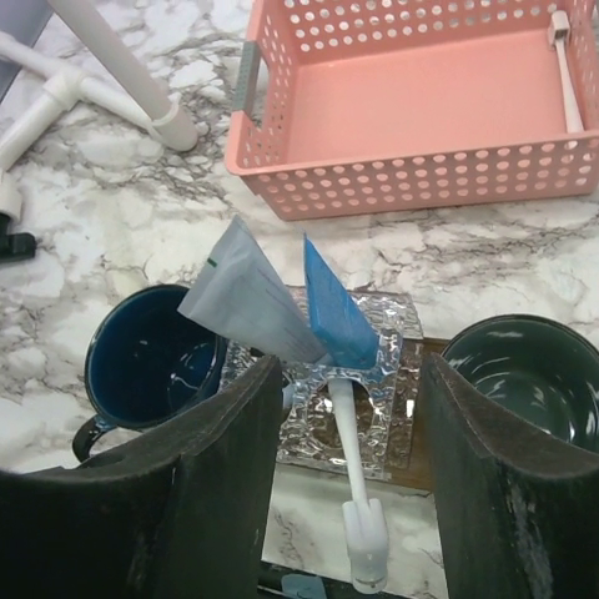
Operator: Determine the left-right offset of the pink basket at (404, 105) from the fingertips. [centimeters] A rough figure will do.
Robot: Right 4cm
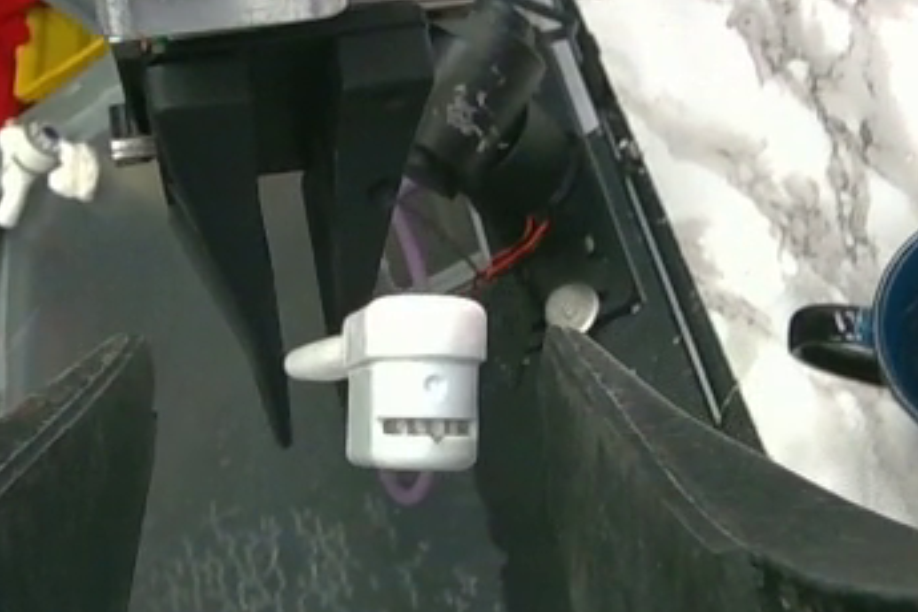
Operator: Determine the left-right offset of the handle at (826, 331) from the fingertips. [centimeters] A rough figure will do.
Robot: Right 16cm
